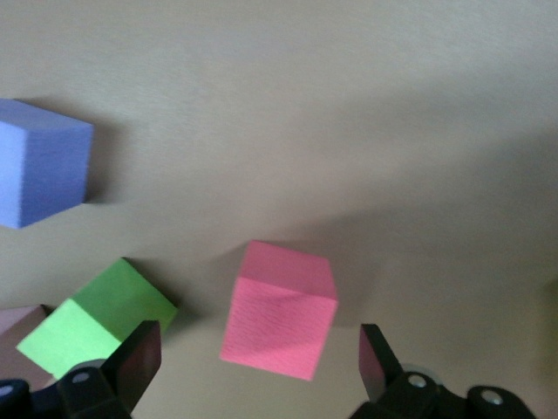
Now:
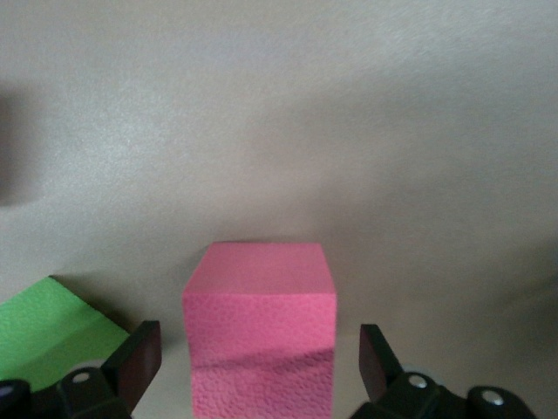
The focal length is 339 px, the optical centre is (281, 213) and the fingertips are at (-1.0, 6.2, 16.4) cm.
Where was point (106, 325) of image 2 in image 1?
[161, 299]
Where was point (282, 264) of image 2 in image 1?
[302, 271]
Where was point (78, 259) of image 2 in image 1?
[145, 246]
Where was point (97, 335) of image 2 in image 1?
[155, 306]
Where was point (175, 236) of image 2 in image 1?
[222, 232]
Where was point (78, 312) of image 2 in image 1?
[143, 287]
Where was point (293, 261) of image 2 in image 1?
[310, 269]
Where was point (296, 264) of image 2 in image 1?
[313, 273]
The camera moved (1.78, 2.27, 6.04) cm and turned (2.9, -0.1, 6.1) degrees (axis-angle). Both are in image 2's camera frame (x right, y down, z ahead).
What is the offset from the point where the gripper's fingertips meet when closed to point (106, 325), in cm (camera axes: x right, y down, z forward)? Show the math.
Match in image 1: (161, 299)
Lens distortion: small
Corrected for the turn = (161, 299) rotated by (-2.9, 0.1, -6.1) degrees = (171, 330)
Shift in x = 171 − 106 = 65 px
Pixels from centre = 171 − 281 = -110 px
Depth = (focal length × move right − pixels from centre × move ahead) / shift = (339 × 1.78 − (-110) × 6.04) / 65 = (603.42 − (-664.4)) / 65 = 1267.82 / 65 = 19.5 cm
Right of the camera = (x − centre x) × depth / focal length = (106 − 281) × 19.5 / 339 = -10.1 cm
Down from the camera = (y − centre y) × depth / focal length = (325 − 213) × 19.5 / 339 = 6.4 cm
From the fingertips = (right, down, depth) − fingertips = (-10.1, 6.4, 19.5) − (-1.0, 6.2, 16.4) = (-9.1, 0.2, 3.1) cm
Between the fingers? no
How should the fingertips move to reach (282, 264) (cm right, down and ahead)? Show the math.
Match in image 1: (302, 271)
Lens distortion: small
Corrected for the turn = (302, 271) rotated by (-2.9, 0.1, -6.1) degrees = (310, 286)
Shift in x = 310 − 282 = 28 px
Pixels from centre = 310 − 281 = 29 px
Depth = (focal length × move right − pixels from centre × move ahead) / shift = (339 × 1.78 − 29 × 6.04) / 28 = (603.42 − 175.16) / 28 = 428.26 / 28 = 15.3 cm
Right of the camera = (x − centre x) × depth / focal length = (282 − 281) × 15.3 / 339 = 0.0 cm
Down from the camera = (y − centre y) × depth / focal length = (264 − 213) × 15.3 / 339 = 2.3 cm
From the fingertips = (right, down, depth) − fingertips = (0.0, 2.3, 15.3) − (-1.0, 6.2, 16.4) = (1.0, -3.9, -1.1) cm
Between the fingers? no
